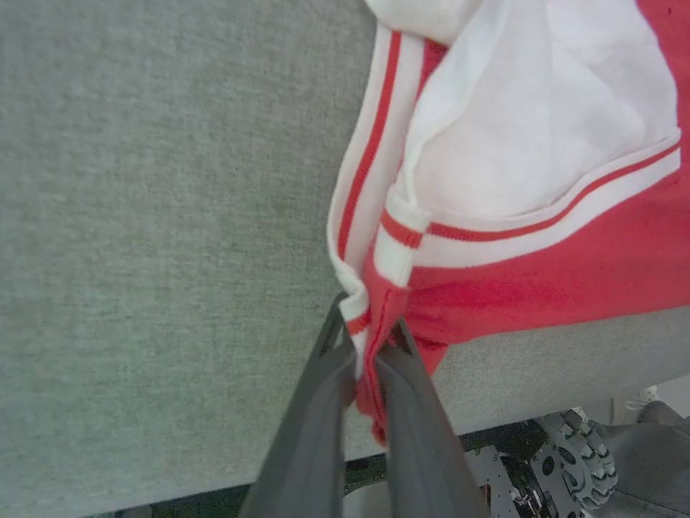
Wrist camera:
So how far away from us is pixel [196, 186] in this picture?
approximately 0.09 metres
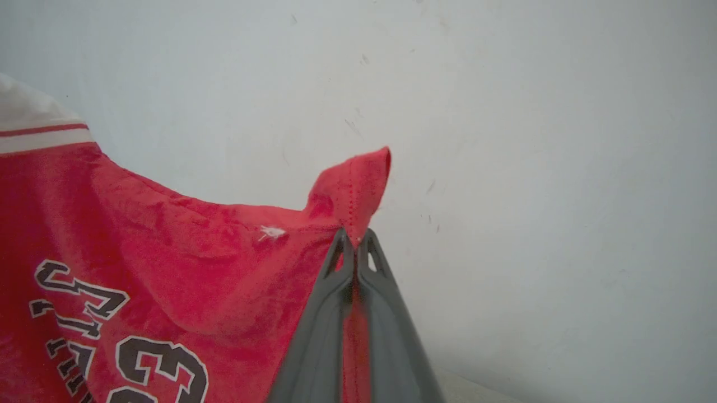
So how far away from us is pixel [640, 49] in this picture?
approximately 0.29 metres
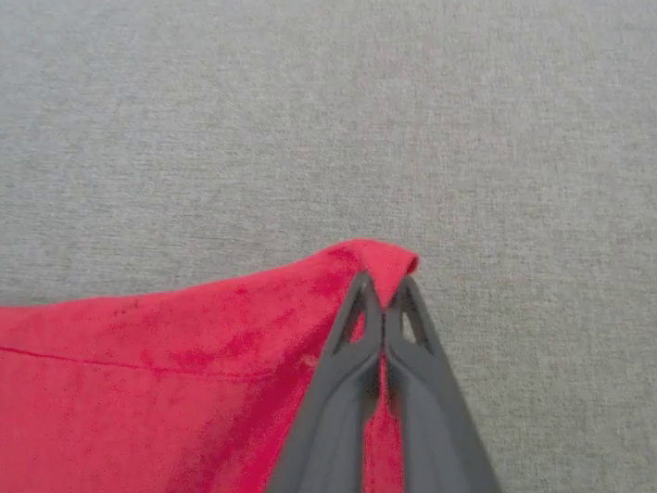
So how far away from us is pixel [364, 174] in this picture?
approximately 0.21 metres
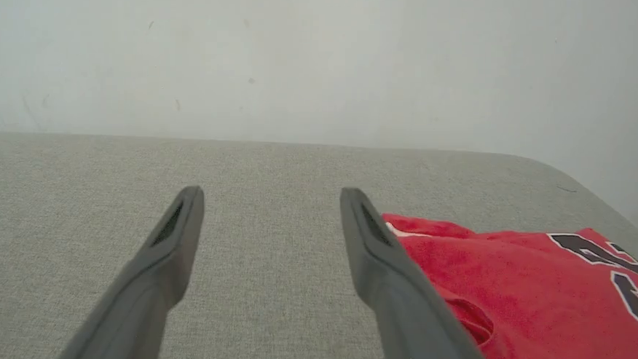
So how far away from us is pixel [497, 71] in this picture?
approximately 0.60 metres
